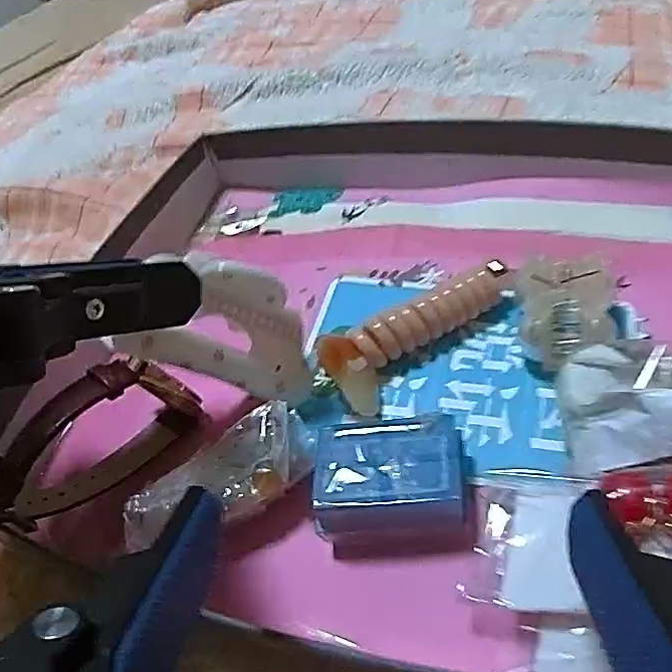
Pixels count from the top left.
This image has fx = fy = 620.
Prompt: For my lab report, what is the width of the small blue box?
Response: 4cm

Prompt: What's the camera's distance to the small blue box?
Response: 17cm

